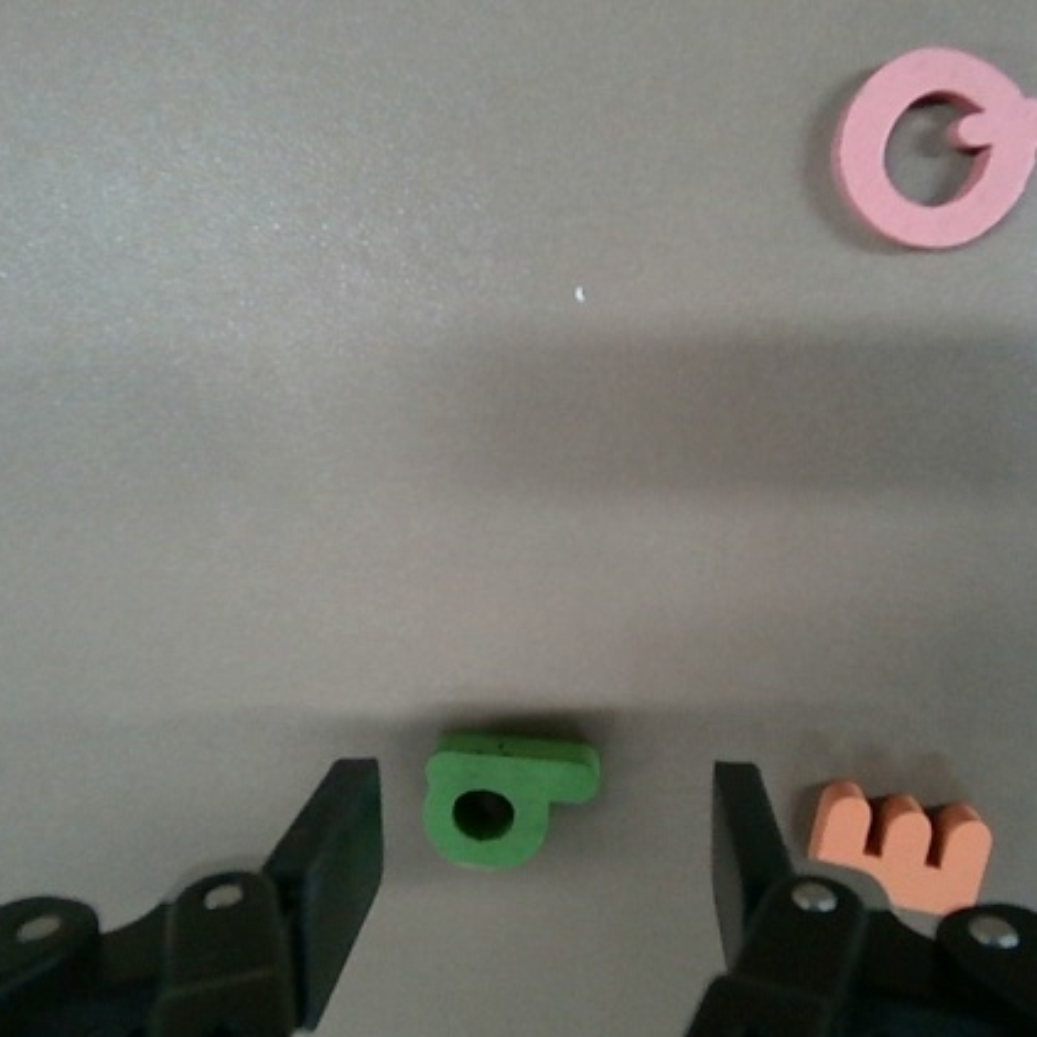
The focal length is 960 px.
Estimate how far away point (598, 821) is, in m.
0.190
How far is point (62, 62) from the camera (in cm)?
16.6
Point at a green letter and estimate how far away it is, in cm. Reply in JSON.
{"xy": [502, 794], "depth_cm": 18.7}
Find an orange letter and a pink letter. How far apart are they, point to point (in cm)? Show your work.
Orange letter: pixel (895, 836), depth ~ 18.1 cm
Pink letter: pixel (939, 143), depth ~ 16.7 cm
Gap in the image plane ~ 12.7 cm
Depth gap = 18.1 - 16.7 = 1.4 cm
Total distance = sqrt(gap in the image plane**2 + depth gap**2) = sqrt(12.7**2 + 1.4**2) = 12.8 cm
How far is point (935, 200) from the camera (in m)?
0.169
